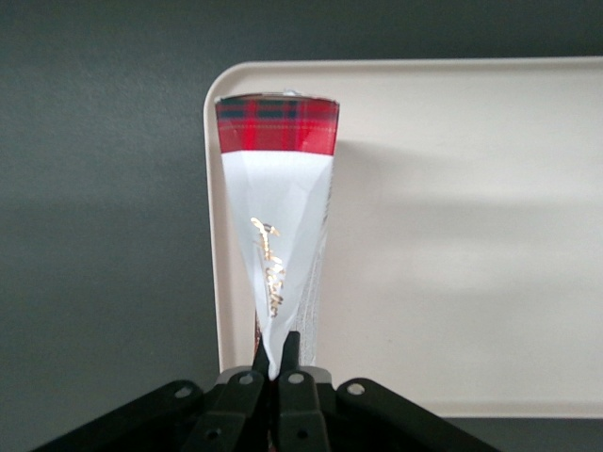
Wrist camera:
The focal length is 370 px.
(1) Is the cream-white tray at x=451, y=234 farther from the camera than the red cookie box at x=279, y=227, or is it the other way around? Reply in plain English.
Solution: It's the cream-white tray.
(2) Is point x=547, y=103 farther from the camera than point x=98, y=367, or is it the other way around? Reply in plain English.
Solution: It's point x=98, y=367.
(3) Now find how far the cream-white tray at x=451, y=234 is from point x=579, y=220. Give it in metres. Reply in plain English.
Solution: About 0.092 metres.
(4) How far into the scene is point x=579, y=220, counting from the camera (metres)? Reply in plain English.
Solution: 0.264 metres from the camera.
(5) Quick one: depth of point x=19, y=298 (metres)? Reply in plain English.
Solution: Maybe 0.290 metres.
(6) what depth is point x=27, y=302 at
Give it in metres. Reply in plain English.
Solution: Approximately 0.291 metres.
